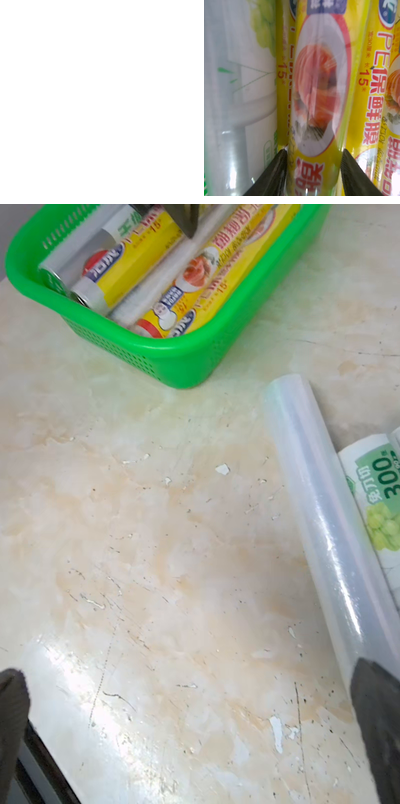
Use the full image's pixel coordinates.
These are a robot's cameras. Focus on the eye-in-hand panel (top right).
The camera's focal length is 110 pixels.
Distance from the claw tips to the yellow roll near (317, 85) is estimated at 2.5 inches.
